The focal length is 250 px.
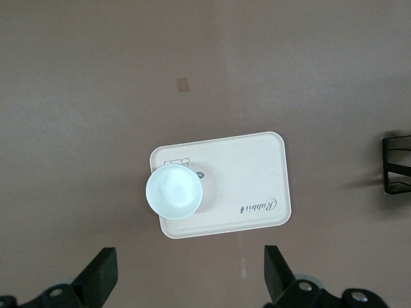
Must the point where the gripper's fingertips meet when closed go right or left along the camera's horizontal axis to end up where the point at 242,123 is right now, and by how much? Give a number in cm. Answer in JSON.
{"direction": "right", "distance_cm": 9.0}

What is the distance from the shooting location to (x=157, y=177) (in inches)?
21.46

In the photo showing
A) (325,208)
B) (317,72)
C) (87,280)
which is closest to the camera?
(87,280)

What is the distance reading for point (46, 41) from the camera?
1.794 feet

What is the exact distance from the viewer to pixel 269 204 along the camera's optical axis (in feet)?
1.91

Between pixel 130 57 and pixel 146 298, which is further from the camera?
pixel 146 298

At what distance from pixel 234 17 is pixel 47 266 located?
73.3cm

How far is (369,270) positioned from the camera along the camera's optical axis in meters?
0.60

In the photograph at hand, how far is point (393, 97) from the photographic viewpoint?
551 millimetres

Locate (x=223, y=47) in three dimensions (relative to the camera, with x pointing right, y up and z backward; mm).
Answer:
(34, 239, -544)

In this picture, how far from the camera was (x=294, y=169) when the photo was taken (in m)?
0.57

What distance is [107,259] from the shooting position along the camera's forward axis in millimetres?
135

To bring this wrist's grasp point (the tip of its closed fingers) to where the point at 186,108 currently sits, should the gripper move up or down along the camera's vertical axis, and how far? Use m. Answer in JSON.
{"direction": "up", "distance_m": 0.172}

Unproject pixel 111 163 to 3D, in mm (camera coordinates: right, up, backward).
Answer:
(-223, -15, -577)

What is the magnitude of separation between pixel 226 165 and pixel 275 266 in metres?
0.45

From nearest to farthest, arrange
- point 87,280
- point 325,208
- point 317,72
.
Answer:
point 87,280 < point 317,72 < point 325,208

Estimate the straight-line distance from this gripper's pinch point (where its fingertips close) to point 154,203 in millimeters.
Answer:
394

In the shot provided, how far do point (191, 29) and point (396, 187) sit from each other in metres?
0.58

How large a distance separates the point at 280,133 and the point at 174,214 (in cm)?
29.9

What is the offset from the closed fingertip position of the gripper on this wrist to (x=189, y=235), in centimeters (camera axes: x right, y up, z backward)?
(-3.3, -12.5, -42.8)

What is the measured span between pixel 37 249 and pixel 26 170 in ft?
0.64

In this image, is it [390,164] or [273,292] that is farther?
[390,164]

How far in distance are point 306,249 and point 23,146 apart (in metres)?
0.71

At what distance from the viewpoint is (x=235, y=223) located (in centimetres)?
58.7

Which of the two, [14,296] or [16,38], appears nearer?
[16,38]

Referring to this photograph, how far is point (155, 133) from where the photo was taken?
1.861ft

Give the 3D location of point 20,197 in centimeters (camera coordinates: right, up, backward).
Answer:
(-44.6, -9.8, -58.9)
